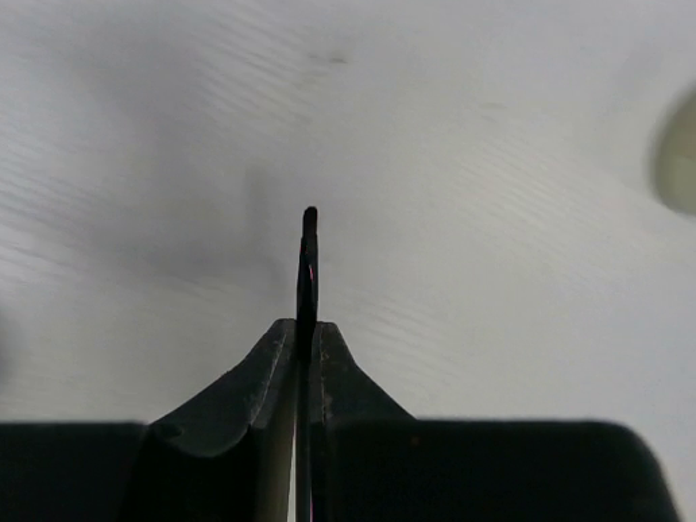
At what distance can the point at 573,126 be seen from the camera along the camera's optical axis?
7.54 inches

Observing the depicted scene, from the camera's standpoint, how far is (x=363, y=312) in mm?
194

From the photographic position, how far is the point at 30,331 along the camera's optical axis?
0.516 ft

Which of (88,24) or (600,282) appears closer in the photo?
(88,24)

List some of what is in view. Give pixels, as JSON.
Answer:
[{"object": "thin black pencil", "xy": [308, 247]}]

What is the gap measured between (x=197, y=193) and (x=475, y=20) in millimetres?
101

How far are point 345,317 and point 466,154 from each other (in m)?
0.071

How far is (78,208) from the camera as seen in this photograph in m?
0.148

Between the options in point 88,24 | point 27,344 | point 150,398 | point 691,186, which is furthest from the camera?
point 691,186

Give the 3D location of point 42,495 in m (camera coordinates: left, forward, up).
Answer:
(0.018, 0.030, -0.014)

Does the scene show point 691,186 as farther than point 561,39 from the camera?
Yes

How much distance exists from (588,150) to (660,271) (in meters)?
0.077

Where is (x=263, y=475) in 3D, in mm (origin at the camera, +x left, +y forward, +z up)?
(15, 95, -39)

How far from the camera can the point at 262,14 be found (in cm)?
14.5

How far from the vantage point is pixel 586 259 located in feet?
0.717

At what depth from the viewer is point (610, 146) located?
0.657 ft

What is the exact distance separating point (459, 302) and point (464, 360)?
0.094 feet

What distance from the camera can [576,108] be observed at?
0.620ft
